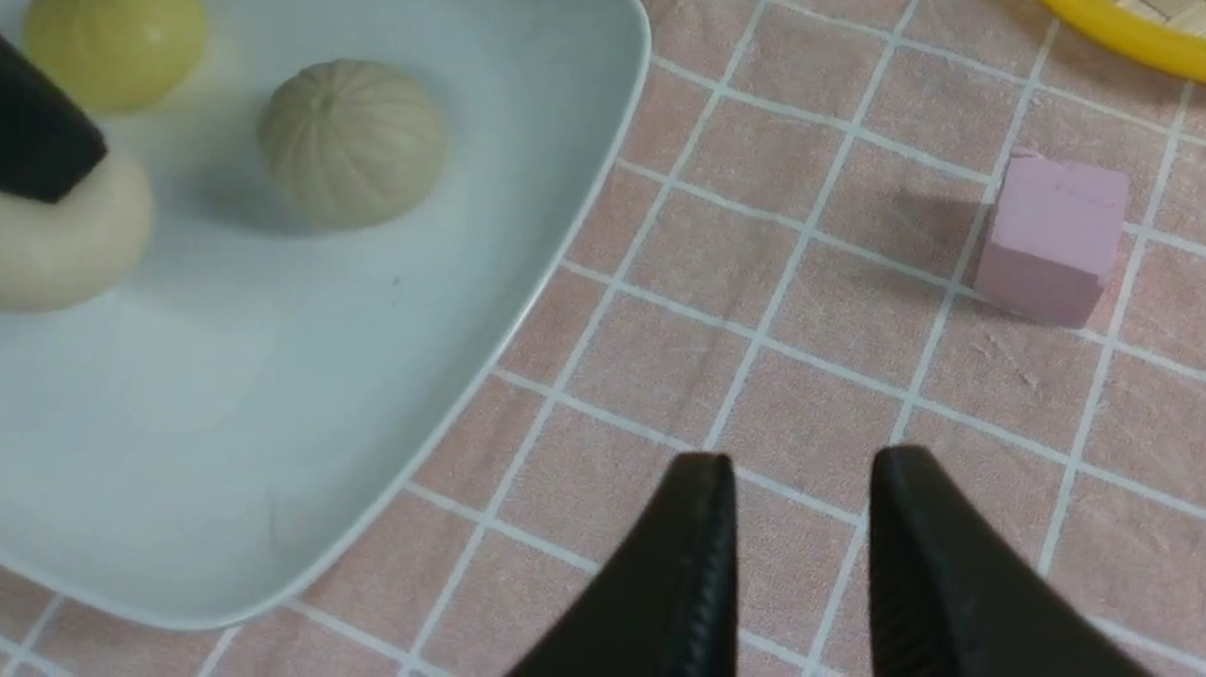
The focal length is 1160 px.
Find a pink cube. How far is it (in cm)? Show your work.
Pixel: (1047, 262)
Edges: (1033, 317), (1072, 162)
Apparent size = √((1072 − 1033)² + (317 − 162)²) = 160 px
Real size ≈ 4.7 cm
Depth = focal length × real size / apparent size = 1160 × 4.7 / 160 = 34.1 cm
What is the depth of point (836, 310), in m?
0.349
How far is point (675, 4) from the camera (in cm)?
40.1
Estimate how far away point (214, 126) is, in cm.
37.5
